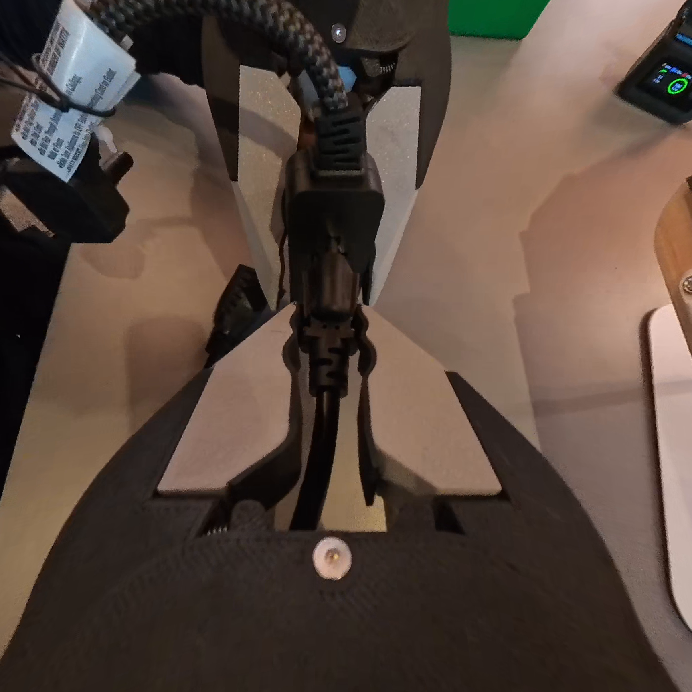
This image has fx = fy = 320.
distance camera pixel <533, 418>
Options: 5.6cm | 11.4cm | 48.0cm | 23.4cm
23.4cm
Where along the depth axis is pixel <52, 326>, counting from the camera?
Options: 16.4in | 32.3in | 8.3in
8.3in
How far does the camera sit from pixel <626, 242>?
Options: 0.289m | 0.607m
0.289m
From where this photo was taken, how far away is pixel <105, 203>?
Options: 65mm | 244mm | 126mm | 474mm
126mm
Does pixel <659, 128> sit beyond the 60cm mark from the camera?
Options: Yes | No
No
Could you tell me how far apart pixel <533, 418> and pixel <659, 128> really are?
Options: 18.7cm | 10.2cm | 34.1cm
34.1cm
